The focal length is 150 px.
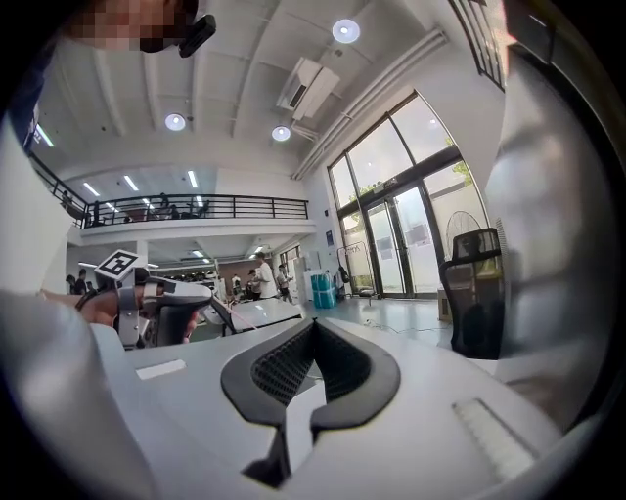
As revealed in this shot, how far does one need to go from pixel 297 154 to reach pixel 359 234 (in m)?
4.10

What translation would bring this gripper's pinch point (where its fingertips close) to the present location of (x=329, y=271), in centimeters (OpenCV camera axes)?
(47.5, 73.4, 452.9)

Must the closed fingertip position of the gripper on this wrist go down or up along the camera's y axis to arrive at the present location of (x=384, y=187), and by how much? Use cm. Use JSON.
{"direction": "up", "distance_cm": 145.1}

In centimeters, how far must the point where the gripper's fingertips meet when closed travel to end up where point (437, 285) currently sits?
332.5

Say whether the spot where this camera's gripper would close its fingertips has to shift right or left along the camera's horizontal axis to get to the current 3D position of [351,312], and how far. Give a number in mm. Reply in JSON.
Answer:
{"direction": "right", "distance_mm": 794}

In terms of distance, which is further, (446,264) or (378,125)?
(378,125)

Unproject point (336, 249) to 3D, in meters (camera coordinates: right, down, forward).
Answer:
(0.658, 0.067, 4.278)

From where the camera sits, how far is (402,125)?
246.2 centimetres

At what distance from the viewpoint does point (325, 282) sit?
11.851 feet

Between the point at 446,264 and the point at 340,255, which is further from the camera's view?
the point at 340,255

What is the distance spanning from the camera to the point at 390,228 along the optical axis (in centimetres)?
315.2

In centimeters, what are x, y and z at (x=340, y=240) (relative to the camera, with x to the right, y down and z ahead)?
(79.0, -19.5, 436.6)

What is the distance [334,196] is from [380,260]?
97.57 inches

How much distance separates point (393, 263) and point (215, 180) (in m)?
5.82

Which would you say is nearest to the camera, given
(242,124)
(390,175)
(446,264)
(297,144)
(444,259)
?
(446,264)

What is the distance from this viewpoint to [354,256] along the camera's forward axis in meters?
4.05

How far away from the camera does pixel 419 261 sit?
2.64m

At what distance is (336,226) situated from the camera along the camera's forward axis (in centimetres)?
442.0

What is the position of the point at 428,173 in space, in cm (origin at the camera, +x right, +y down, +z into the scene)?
(218.8, -141.6, 224.1)

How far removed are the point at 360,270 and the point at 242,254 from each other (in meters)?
5.54

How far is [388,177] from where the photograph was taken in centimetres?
301.7

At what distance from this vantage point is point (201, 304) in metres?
0.19

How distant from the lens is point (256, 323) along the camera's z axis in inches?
46.36

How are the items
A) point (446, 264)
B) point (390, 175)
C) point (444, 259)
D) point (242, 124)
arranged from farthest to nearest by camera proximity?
1. point (242, 124)
2. point (390, 175)
3. point (444, 259)
4. point (446, 264)

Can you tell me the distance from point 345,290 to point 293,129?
5017 mm

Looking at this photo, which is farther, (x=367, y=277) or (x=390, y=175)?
(x=367, y=277)

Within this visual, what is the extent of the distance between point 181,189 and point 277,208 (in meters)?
3.53
